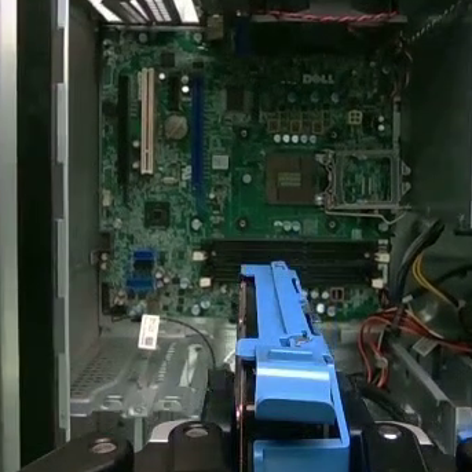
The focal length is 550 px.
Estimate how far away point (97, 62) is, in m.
0.45
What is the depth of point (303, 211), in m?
0.46
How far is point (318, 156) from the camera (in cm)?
45.2
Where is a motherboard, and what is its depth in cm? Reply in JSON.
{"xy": [241, 157], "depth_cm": 45.4}
